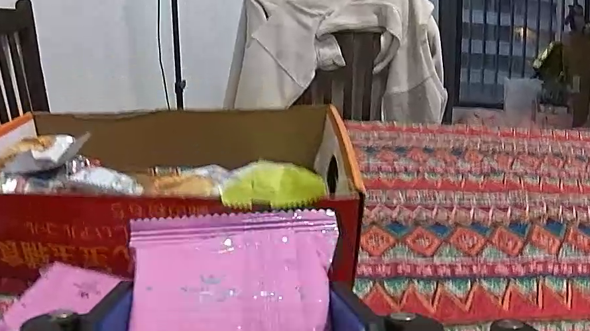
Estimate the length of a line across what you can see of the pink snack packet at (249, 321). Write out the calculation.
True size ≈ 5.2 cm
Endpoints: (129, 327), (328, 318)
Size in the image = √((328 - 129)² + (327 - 318)²) = 199 px
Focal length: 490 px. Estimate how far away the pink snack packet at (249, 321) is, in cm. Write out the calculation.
Distance = focal length × true size / size in the image = 490 × 5.2 / 199 = 12.8 cm
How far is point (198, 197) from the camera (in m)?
0.28
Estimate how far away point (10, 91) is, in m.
1.13
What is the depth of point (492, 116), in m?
3.27
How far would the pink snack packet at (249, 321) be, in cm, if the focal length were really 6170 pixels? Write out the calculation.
Distance = focal length × true size / size in the image = 6170 × 5.2 / 199 = 161.2 cm
